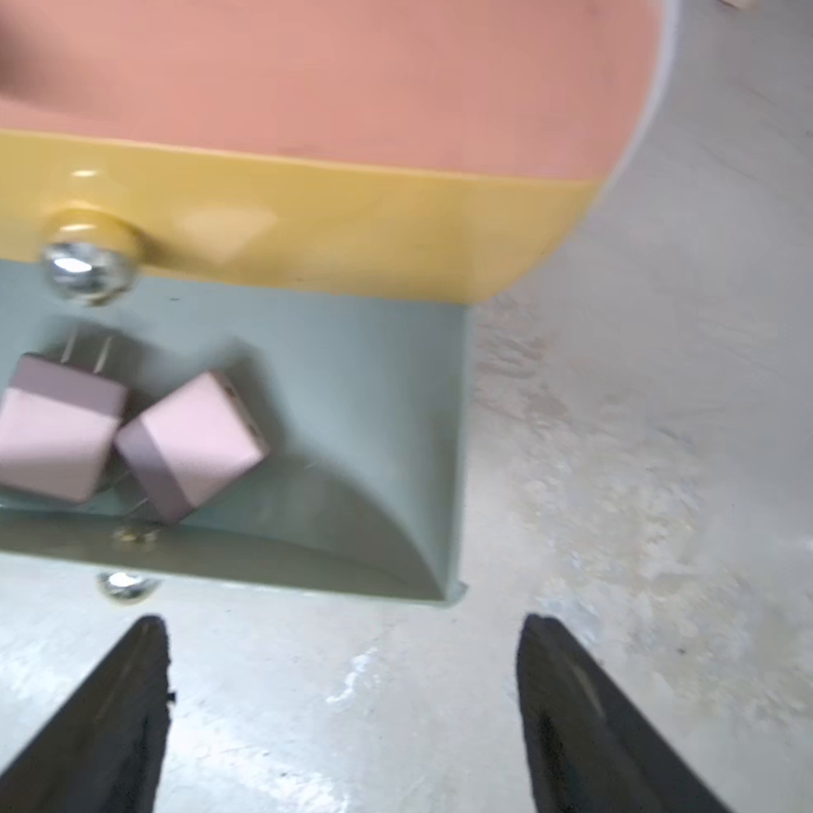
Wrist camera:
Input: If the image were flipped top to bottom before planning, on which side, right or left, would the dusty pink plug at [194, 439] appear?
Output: left
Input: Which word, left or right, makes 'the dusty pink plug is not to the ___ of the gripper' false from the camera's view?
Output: left
